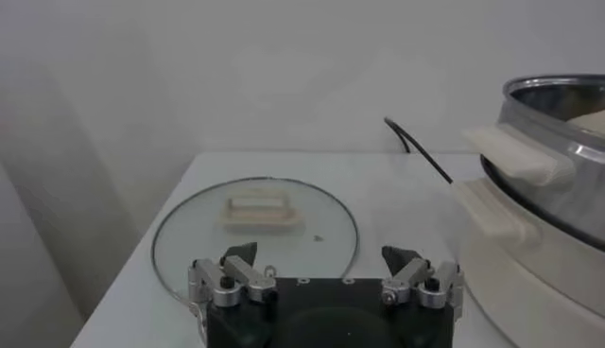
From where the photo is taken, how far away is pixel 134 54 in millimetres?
575

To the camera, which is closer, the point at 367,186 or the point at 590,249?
the point at 590,249

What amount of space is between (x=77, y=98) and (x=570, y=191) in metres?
0.78

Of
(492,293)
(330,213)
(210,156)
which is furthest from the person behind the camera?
(210,156)

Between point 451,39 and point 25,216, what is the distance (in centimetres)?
85.5

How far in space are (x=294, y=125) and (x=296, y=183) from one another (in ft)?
0.49

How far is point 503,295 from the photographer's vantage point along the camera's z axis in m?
0.31

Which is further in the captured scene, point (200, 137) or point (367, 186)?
point (200, 137)

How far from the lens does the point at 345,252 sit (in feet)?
1.36

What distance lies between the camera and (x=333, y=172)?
0.60 metres

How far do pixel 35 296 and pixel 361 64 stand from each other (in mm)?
779

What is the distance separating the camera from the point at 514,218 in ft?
0.88

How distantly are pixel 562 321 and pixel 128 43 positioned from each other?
0.72 m

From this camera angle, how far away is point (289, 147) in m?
0.67

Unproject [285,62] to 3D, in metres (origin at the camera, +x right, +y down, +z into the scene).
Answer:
(-0.036, -0.211, 0.585)

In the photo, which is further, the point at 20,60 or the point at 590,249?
the point at 20,60

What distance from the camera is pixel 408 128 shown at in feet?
2.14

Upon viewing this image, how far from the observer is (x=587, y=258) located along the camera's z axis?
0.753 ft

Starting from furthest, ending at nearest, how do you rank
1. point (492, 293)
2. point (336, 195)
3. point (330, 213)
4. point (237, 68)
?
point (237, 68) → point (336, 195) → point (330, 213) → point (492, 293)

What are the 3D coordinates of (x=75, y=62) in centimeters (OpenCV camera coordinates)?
(-43.3, -21.2, 58.2)

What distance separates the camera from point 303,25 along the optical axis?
0.55 m

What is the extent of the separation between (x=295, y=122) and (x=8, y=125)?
0.59 m

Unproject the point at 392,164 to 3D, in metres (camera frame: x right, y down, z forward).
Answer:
(0.182, -0.023, 0.638)
